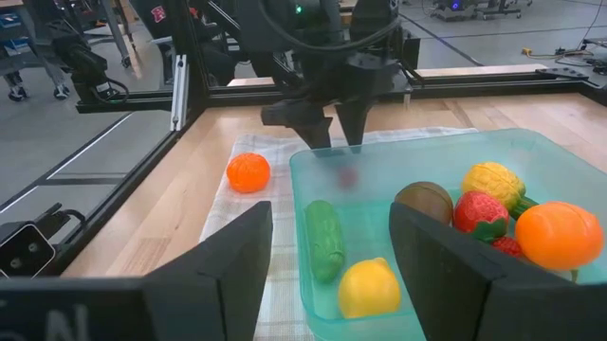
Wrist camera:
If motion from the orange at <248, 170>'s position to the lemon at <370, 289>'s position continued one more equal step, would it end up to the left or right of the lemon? right
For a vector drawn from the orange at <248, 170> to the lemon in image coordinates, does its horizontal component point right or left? right
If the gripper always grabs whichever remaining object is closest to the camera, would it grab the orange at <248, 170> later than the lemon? yes
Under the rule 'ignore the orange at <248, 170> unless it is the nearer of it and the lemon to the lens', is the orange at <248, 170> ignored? yes
